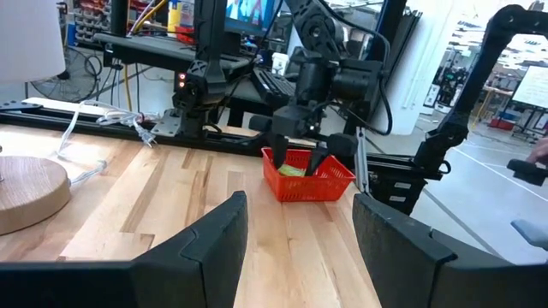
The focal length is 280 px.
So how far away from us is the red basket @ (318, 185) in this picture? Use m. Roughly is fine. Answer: 0.49
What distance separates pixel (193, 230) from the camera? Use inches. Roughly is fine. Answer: 3
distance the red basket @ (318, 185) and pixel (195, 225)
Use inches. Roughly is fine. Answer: 17
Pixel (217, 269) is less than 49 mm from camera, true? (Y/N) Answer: N.
